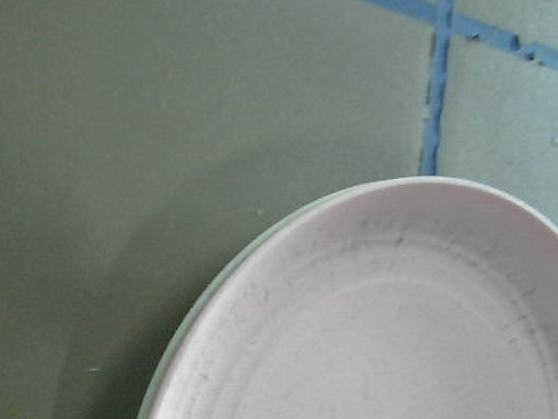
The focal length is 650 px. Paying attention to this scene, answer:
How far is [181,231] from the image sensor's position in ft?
0.788

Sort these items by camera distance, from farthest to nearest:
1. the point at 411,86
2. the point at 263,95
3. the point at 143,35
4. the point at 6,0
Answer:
the point at 411,86
the point at 263,95
the point at 143,35
the point at 6,0

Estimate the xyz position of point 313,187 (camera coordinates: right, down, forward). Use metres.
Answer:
(0.014, -0.009, 0.265)

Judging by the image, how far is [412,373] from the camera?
0.266 meters

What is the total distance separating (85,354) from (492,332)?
0.566ft

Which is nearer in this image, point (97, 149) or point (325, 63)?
point (97, 149)

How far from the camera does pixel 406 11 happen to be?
29.5cm

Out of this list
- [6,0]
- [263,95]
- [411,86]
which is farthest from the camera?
[411,86]

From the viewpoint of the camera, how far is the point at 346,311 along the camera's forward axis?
254 millimetres

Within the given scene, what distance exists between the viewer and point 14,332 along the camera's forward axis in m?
0.212

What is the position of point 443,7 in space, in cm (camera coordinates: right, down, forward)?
(7.5, -9.2, 29.8)

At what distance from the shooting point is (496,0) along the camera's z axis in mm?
316

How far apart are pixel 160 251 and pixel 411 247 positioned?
99mm

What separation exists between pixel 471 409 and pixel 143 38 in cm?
20.5

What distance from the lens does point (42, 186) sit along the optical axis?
219mm

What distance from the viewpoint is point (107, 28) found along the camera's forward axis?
23.2 centimetres

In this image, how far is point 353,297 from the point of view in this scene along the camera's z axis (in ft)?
0.840

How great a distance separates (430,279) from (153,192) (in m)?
0.120

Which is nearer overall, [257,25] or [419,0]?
[257,25]

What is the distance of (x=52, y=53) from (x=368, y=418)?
18.1 cm

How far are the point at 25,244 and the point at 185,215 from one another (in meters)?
0.057

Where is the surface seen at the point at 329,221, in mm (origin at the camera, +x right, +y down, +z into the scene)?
(18, 4, 234)

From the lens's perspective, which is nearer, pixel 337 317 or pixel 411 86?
pixel 337 317
